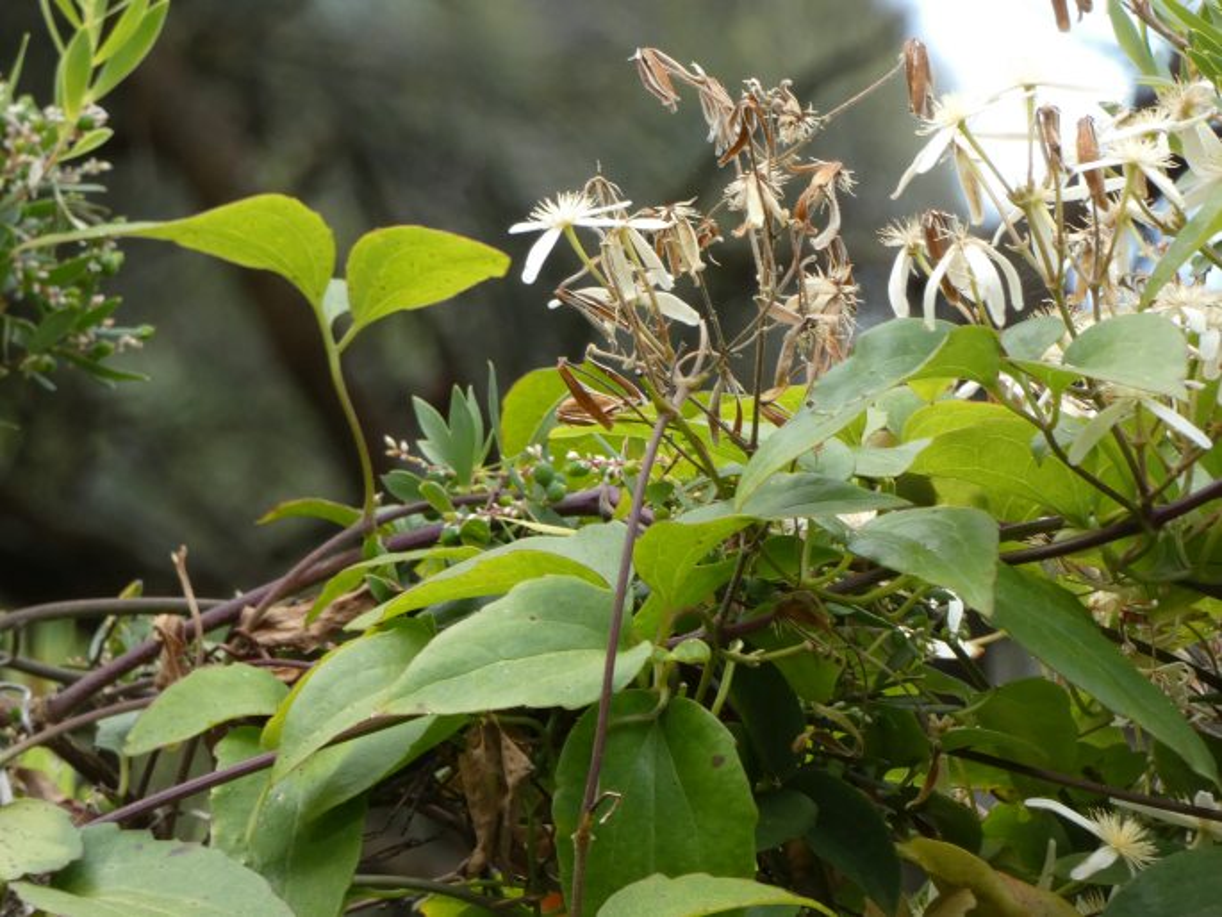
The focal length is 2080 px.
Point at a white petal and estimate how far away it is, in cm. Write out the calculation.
Position in the image: (935, 286)
Opposite edges: (926, 327), (951, 248)
Span in pixels = sqrt((951 - 926)**2 + (327 - 248)**2) = 83 px
Real span ~ 1.9 cm
Depth = focal length * real span / span in pixels = 2080 * 1.9 / 83 = 47.6 cm
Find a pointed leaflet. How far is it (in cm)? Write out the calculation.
Position in the image: (518, 655)
Opposite edges: (382, 705), (650, 644)
Span in pixels = sqrt((650 - 382)**2 + (705 - 644)**2) = 275 px
Real span ~ 5.8 cm
Depth = focal length * real span / span in pixels = 2080 * 5.8 / 275 = 43.9 cm
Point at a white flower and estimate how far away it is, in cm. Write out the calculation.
Position in the image: (571, 218)
Opposite edges: (511, 232), (664, 220)
Span in pixels = sqrt((664 - 511)**2 + (232 - 220)**2) = 153 px
Real span ~ 3.7 cm
Depth = focal length * real span / span in pixels = 2080 * 3.7 / 153 = 50.3 cm
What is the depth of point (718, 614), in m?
0.490
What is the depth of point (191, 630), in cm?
60.7
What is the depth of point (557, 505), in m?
0.582
